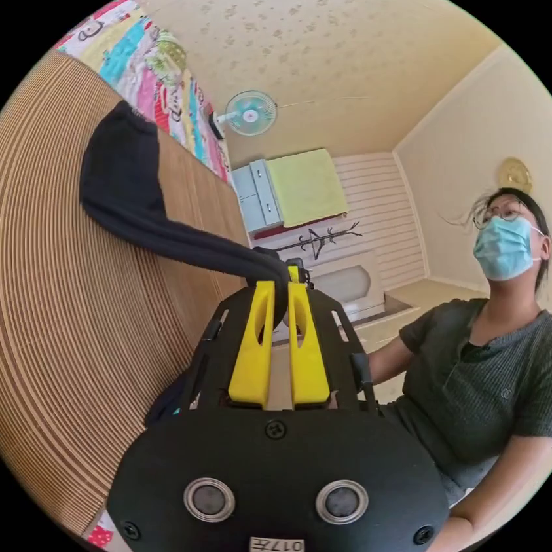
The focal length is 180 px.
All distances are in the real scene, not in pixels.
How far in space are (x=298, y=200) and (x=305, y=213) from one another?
212 mm

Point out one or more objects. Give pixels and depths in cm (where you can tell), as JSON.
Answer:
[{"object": "black pants", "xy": [137, 194]}, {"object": "striped bamboo mat", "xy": [46, 306]}, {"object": "patchwork quilt", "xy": [157, 76]}, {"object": "cabinet", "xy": [266, 193], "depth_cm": 231.2}, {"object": "wall fan", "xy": [250, 113]}]

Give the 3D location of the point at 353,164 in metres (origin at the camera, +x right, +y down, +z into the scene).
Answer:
(1.321, -1.945, 2.697)

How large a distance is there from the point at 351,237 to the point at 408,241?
1.209 m

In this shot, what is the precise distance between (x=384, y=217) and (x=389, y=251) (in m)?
0.612

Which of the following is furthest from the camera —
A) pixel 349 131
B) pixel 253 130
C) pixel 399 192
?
pixel 399 192

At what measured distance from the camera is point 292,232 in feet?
9.275

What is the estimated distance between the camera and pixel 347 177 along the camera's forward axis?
2747 millimetres

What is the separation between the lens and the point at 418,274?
9.793 feet

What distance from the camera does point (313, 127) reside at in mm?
1778

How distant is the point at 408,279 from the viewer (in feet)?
9.934

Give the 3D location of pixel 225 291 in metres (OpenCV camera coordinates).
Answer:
(-0.210, 0.064, 0.750)

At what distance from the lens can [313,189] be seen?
2443 millimetres

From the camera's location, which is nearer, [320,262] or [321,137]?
[321,137]

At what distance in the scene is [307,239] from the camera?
9.173 ft

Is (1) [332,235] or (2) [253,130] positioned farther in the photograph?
(1) [332,235]

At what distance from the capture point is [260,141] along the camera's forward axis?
6.190ft

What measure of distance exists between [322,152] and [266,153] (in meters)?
0.861
